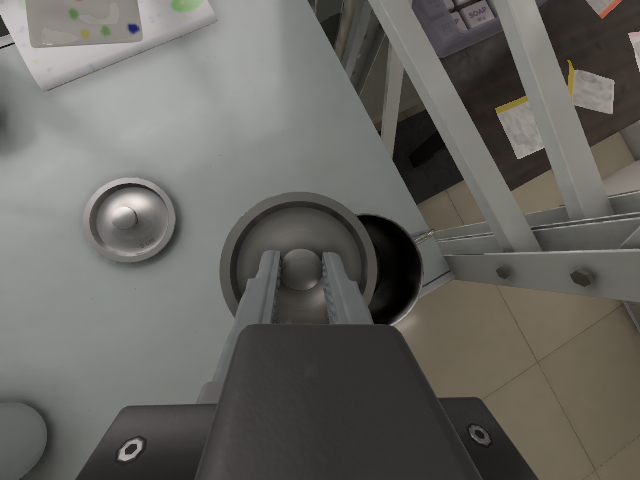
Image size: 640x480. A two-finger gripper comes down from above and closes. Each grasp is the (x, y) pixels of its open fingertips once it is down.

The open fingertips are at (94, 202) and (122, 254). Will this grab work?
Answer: No

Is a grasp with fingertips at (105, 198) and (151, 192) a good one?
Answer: No

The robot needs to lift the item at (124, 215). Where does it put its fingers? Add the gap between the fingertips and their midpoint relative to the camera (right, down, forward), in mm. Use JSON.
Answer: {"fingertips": [[125, 240], [138, 199]], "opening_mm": 47, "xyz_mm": [-206, -22, 280]}

